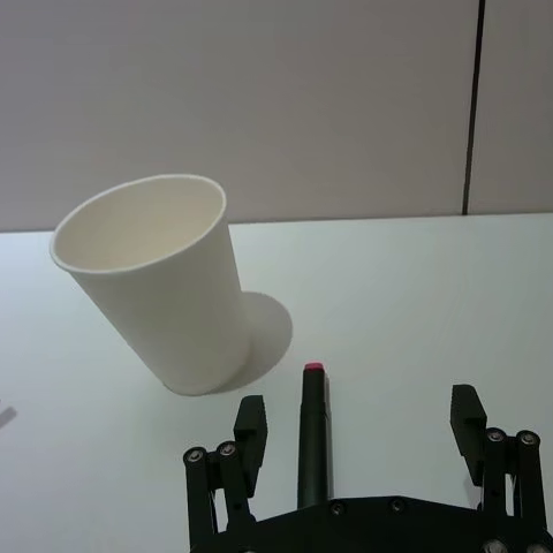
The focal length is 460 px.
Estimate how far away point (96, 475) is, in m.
0.25
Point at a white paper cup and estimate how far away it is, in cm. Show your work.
Location: (145, 247)
Edges: (107, 190), (248, 349)
Apparent size = sqrt((248 - 107)**2 + (349 - 190)**2) = 213 px
Real size ~ 12.5 cm
Distance = focal length * real size / apparent size = 460 * 12.5 / 213 = 27.0 cm
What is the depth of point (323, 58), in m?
0.32
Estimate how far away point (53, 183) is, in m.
0.41
